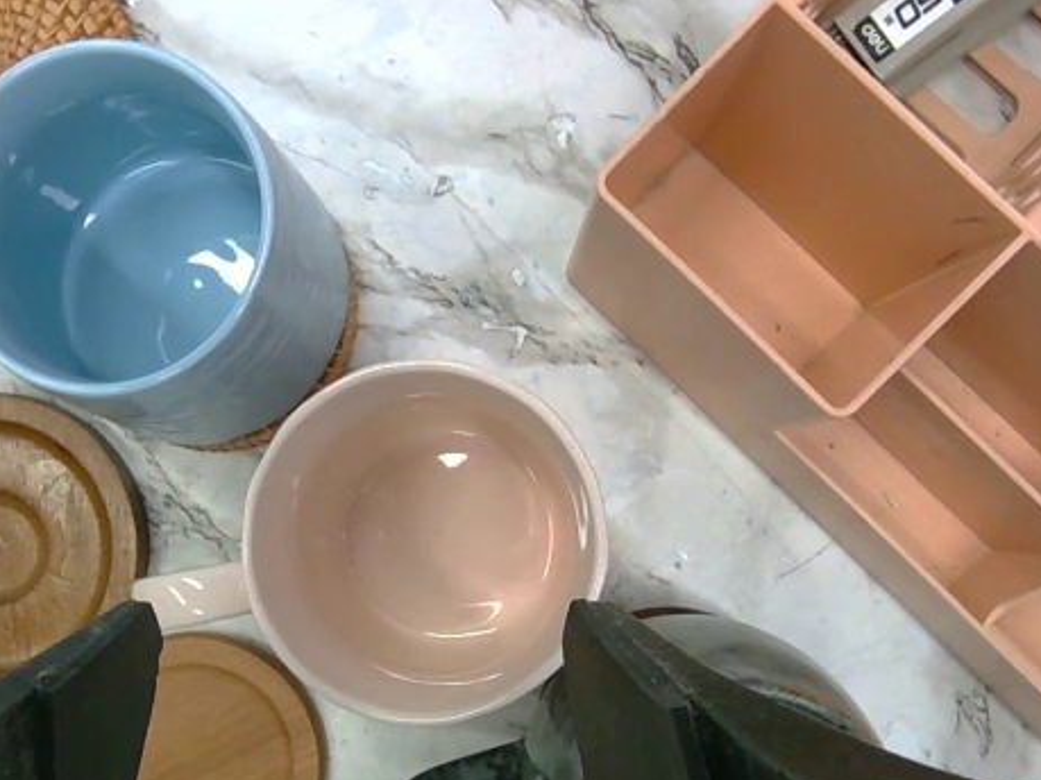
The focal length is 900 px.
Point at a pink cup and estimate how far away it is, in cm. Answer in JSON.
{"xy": [420, 538], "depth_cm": 30.1}
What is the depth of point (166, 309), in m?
0.30
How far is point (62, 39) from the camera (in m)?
0.31
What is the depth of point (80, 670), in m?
0.11
